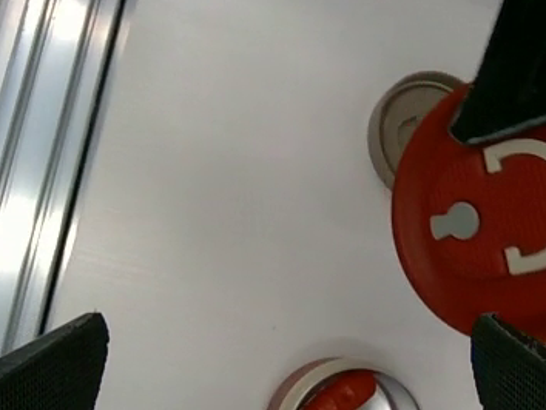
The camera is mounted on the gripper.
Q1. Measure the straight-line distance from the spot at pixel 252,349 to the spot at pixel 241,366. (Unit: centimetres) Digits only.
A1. 1.5

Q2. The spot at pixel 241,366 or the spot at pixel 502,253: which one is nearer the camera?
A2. spot at pixel 502,253

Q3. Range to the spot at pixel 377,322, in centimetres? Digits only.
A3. 48.1

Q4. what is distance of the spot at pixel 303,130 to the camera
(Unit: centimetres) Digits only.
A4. 49.1

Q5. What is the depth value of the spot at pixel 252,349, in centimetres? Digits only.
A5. 45.1

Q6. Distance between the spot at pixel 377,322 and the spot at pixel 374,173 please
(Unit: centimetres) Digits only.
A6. 12.3

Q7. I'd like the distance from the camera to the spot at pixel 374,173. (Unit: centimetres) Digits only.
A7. 50.2

